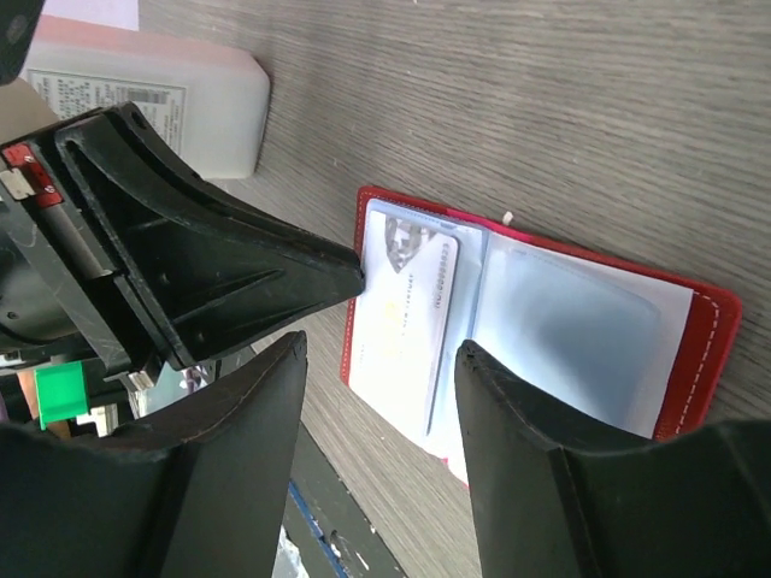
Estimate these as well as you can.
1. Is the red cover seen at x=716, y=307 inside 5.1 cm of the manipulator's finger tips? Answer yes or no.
no
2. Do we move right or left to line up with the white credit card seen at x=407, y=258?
Hmm, right.
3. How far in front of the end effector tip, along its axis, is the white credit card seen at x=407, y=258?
About 48 mm, forward only.
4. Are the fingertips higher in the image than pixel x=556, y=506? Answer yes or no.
Yes.
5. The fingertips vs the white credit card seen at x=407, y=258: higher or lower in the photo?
The fingertips are lower in the photo.
